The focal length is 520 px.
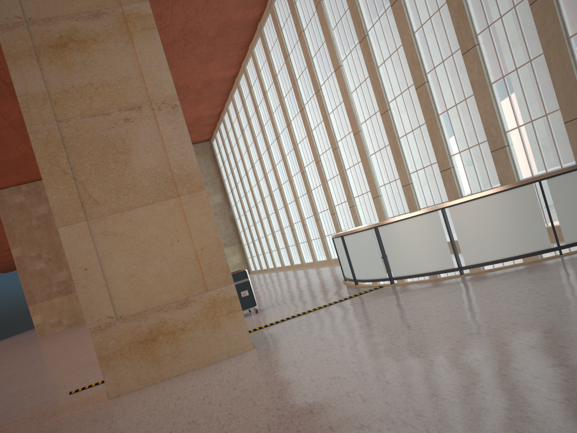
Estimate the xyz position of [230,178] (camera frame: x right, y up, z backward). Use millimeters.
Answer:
(-6772, 4460, -61530)

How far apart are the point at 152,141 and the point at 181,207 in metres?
1.48

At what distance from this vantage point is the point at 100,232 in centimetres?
1040

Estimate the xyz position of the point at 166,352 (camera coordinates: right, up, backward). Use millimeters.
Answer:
(-2483, -2754, -10389)

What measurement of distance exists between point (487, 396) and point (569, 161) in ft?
42.1

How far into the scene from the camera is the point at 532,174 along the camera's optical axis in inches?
664

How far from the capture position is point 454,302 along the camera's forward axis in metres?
9.54

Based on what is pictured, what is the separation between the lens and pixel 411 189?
23853mm

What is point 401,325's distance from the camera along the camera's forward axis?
887 centimetres

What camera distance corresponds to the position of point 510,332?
659cm

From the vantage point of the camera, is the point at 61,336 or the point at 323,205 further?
the point at 61,336

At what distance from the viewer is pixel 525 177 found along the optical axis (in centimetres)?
1720

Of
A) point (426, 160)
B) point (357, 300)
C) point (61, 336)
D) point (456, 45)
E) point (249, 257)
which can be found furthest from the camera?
point (249, 257)

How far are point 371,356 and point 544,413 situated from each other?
3.44m

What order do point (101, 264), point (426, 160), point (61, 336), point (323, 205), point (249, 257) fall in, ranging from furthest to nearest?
point (249, 257) > point (61, 336) > point (323, 205) > point (426, 160) > point (101, 264)

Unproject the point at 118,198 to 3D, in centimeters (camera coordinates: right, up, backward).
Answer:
(-345, 37, -1059)

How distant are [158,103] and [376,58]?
15470 millimetres

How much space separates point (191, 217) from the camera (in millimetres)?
10881

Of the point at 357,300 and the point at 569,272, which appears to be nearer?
the point at 569,272

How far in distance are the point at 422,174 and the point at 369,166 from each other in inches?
182

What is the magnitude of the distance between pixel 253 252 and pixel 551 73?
1888 inches

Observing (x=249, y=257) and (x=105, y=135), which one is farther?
(x=249, y=257)

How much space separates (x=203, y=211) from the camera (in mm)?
10965
